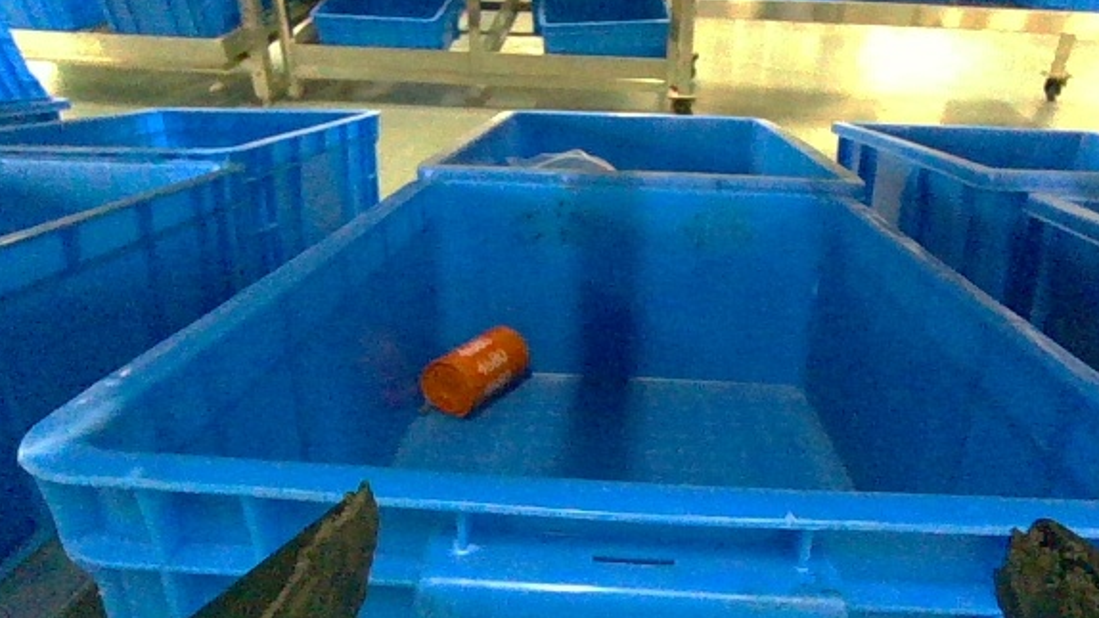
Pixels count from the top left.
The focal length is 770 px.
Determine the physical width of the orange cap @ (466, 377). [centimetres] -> 4.4cm
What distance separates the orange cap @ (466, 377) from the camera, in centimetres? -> 54.3cm
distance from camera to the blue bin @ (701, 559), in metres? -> 0.188m
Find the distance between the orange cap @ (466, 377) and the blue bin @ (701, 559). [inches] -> 14.8in
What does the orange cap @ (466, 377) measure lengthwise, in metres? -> 0.089m
